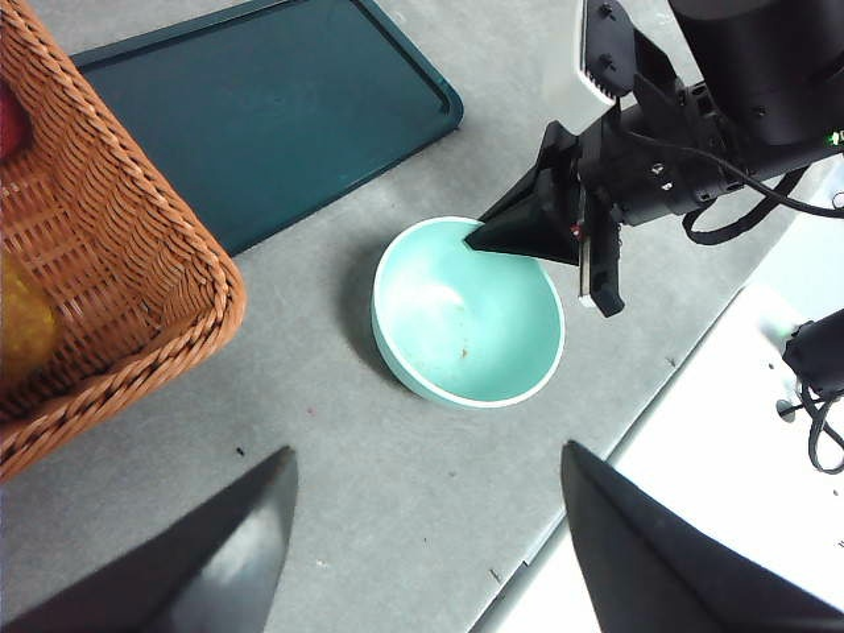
fingertip move to the plate seen at (251,119): left: 12.4 centimeters, up: 5.4 centimeters, forward: 32.4 centimeters
hand lateral shift for the bowl seen at (463,318): right: 2.0 centimeters
remaining stroke from fingertips to the basket seen at (106,265): 21.0 centimeters
the bowl seen at (463,318) distance along gripper axis: 27.7 centimeters
